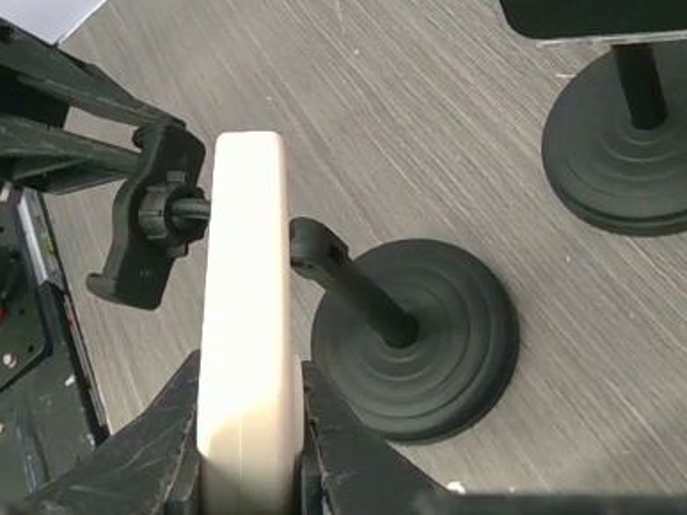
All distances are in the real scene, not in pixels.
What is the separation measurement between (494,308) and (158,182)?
0.623ft

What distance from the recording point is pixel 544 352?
40.0 centimetres

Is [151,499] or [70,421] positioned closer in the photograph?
[151,499]

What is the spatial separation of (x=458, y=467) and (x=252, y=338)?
316mm

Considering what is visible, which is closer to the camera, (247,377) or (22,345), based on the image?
(247,377)

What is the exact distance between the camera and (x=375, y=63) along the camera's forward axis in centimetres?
53.7

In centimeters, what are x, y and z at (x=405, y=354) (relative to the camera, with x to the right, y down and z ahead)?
(3.2, 5.2, 41.7)

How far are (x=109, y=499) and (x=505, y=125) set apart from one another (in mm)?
421

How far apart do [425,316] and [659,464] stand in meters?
0.13

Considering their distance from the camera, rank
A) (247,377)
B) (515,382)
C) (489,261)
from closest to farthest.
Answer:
(247,377) → (515,382) → (489,261)

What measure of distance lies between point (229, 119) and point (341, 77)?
0.10 metres

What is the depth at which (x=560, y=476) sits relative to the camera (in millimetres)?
371

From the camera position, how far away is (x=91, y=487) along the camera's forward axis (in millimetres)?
79

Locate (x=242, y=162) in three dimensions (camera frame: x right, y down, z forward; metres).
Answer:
(-0.017, -0.015, 0.124)

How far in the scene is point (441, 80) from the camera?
19.84 inches

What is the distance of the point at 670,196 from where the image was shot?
1.268 feet

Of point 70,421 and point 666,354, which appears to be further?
point 70,421

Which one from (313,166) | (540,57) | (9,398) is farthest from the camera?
(9,398)

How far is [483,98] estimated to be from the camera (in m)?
0.48

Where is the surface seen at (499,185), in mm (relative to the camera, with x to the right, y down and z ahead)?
(88, -41, 451)

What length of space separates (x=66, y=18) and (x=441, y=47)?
19.05 inches

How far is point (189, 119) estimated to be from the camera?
0.61 metres

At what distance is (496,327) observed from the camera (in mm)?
404
